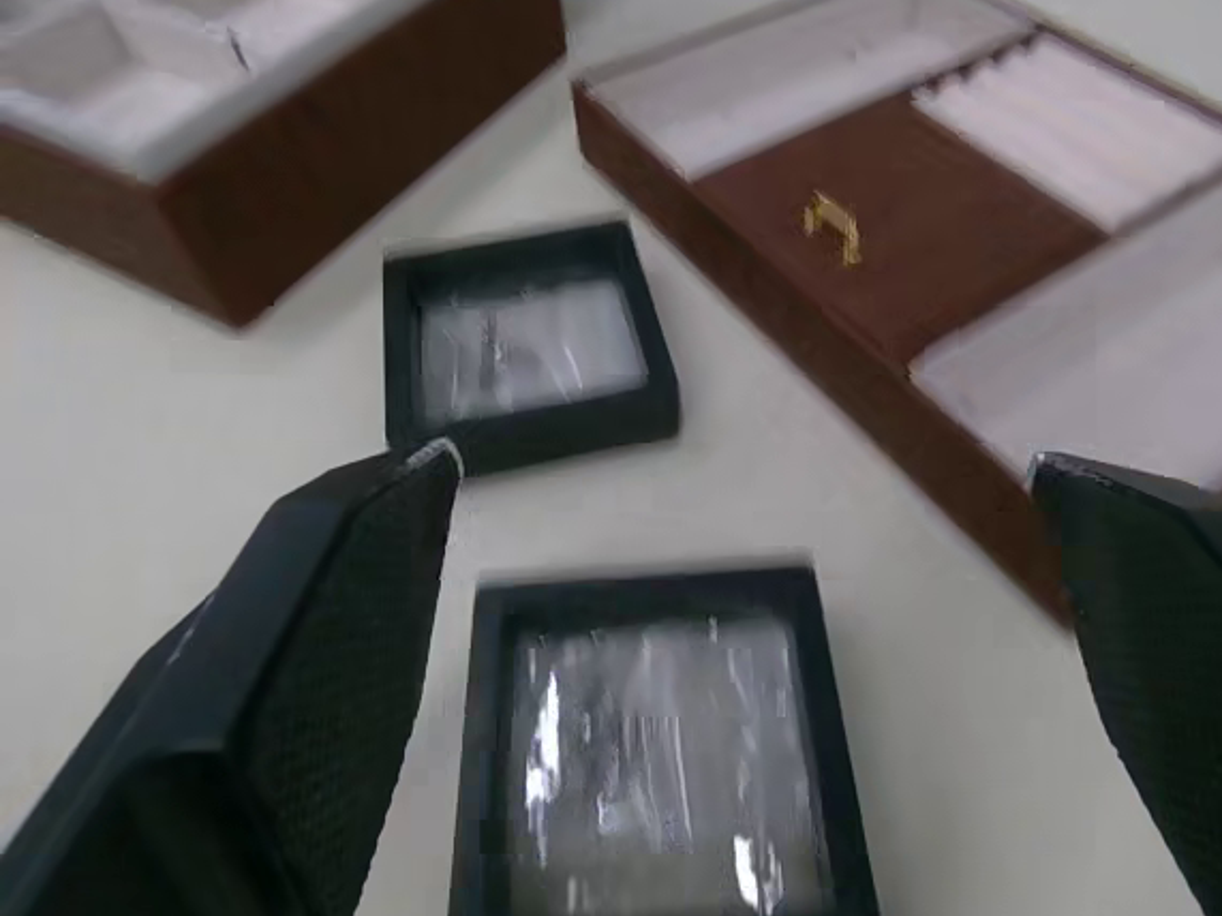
If the gold clasp were pushed a little toward the left edge of the frame, would it get farther from the centre? no
Which side should I shove the box at pixel 1015,247 from, right or left, so it slides out of the frame across the closer side edge? left
